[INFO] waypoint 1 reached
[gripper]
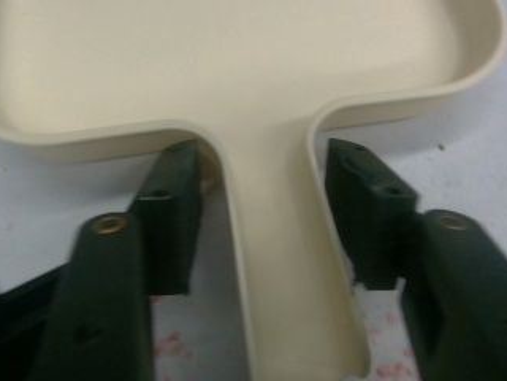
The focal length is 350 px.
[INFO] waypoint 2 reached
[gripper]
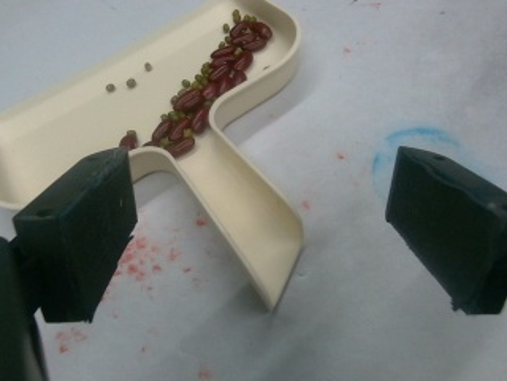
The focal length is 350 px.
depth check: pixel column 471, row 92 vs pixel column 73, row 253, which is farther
pixel column 471, row 92

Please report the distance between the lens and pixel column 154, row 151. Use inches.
6.0

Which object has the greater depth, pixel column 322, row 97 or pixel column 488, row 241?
pixel column 322, row 97

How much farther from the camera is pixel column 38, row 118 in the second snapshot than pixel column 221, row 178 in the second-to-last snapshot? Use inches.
3.7

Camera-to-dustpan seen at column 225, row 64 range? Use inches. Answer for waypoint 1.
4.5

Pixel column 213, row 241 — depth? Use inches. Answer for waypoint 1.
3.8

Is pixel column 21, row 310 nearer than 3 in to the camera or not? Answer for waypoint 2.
Yes

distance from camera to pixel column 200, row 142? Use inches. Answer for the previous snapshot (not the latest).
3.8

